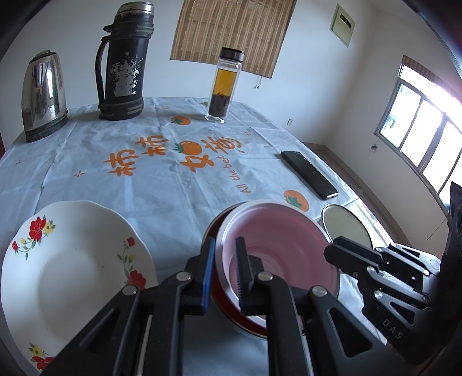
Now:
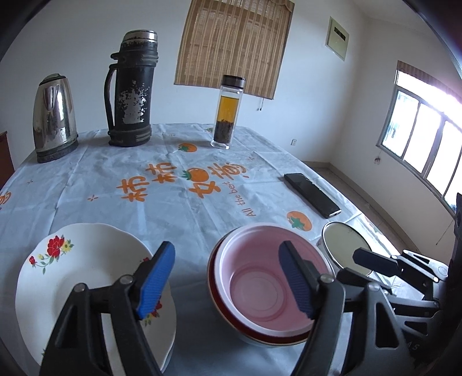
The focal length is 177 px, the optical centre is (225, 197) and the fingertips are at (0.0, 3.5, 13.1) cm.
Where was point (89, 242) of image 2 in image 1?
[72, 222]
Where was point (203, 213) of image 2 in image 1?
[195, 187]
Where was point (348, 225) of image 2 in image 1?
[347, 209]
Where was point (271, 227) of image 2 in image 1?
[276, 205]
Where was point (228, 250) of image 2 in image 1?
[230, 229]
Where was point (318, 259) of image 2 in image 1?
[323, 240]
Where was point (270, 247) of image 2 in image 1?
[274, 226]
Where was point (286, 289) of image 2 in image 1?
[287, 273]
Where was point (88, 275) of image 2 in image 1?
[71, 258]
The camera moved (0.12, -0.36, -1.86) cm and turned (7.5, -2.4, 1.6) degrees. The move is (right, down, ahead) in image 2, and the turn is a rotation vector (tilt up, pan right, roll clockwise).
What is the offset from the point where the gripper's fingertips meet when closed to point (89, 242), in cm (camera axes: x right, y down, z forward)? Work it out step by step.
Match in image 1: (72, 222)
Lens distortion: too large to triangulate
Estimated depth ≈ 14.5 cm
Right of the camera ≈ -14.8 cm
Down from the camera ≈ 4.8 cm
From the fingertips = (right, down, depth) - fingertips = (-14.8, 4.8, 14.5) - (0.0, 3.5, 13.1) = (-14.8, 1.3, 1.4) cm
Between the fingers? no
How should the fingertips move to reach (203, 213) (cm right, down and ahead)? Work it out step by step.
Match in image 1: (195, 187)
Lens distortion: small
With the camera's turn undone = (195, 187) rotated by (-7.5, 2.4, -1.6) degrees = (203, 211)
Disparity in y = 211 - 213 = -2 px, too small to triangulate
Estimated depth ≈ 27.3 cm
Right of the camera = (x - centre x) * depth / focal length = (203 - 225) * 27.3 / 177 = -3.4 cm
Down from the camera = (y - centre y) * depth / focal length = (213 - 197) * 27.3 / 177 = 2.5 cm
From the fingertips = (right, down, depth) - fingertips = (-3.4, 2.5, 27.3) - (0.0, 3.5, 13.1) = (-3.4, -1.0, 14.2) cm
Between the fingers? no
